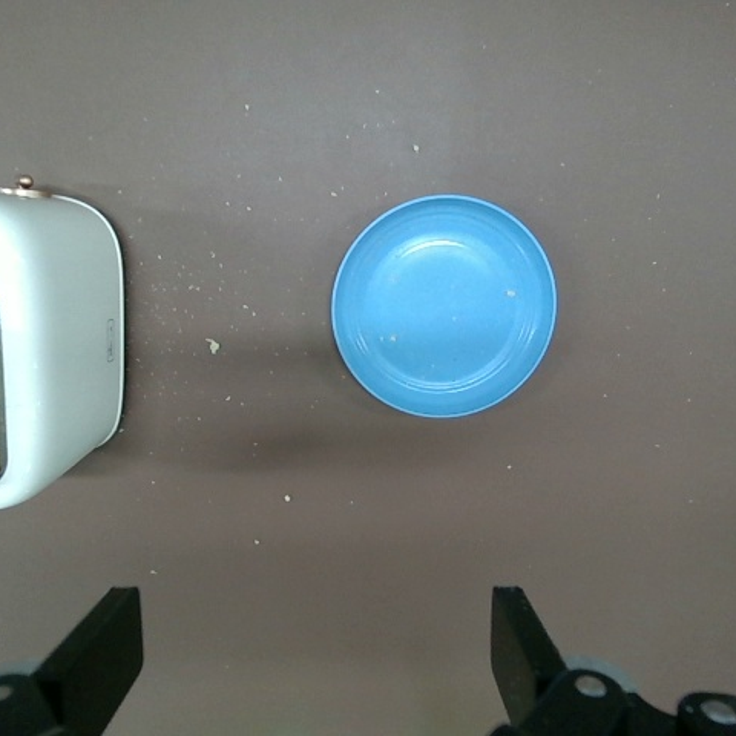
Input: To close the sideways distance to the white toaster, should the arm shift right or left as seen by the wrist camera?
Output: left
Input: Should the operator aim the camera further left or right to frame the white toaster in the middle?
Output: left
